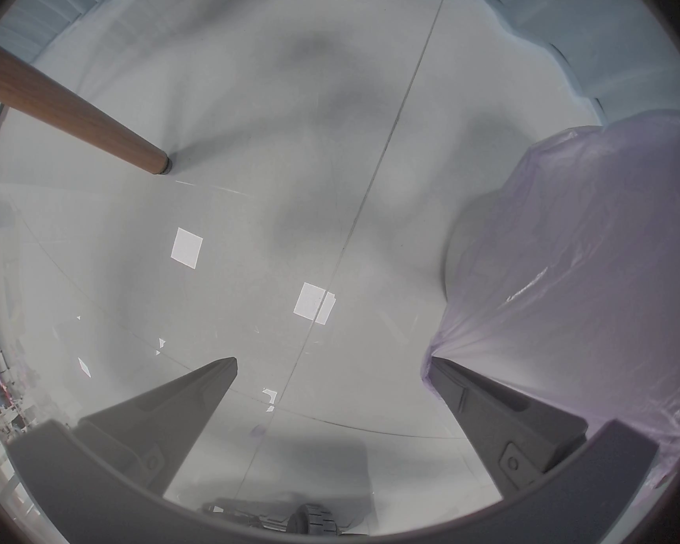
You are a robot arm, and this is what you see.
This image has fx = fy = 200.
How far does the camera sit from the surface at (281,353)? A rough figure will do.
21 centimeters.

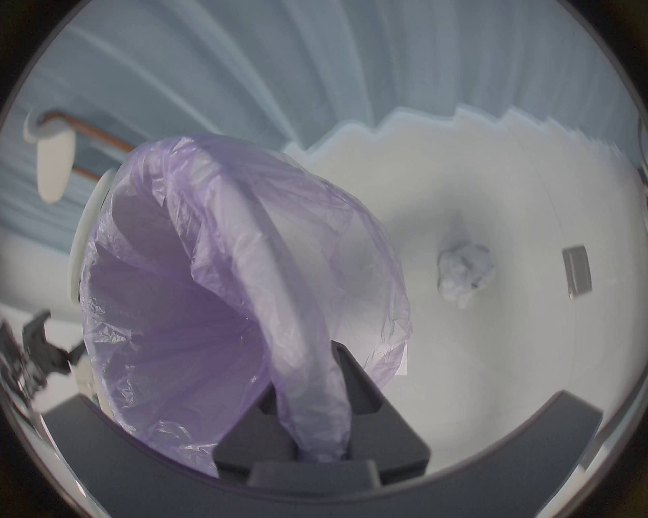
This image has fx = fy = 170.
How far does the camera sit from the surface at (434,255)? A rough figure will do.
32 centimeters.

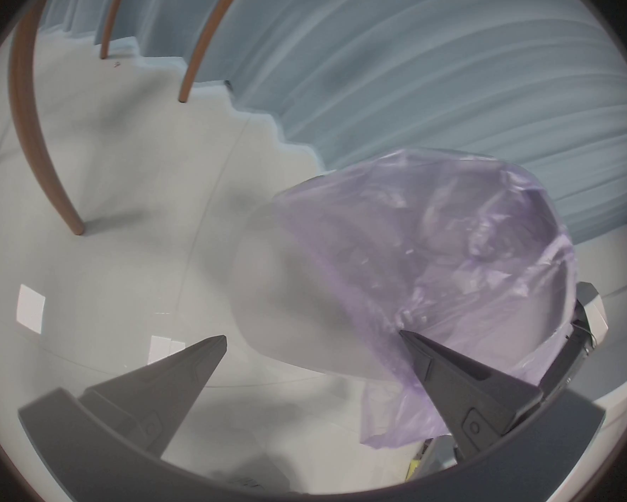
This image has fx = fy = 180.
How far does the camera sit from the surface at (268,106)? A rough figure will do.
51 centimeters.

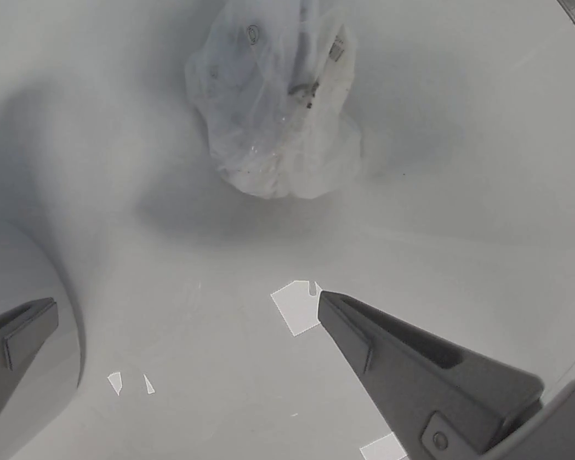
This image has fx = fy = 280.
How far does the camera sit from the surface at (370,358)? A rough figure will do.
9 centimeters.

